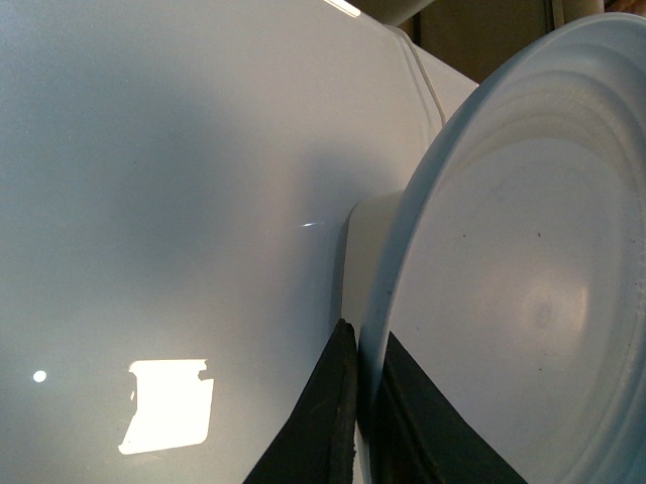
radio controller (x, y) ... Radio controller not found.
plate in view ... Yes.
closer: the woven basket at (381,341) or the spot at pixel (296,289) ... Can't see any woven basket.
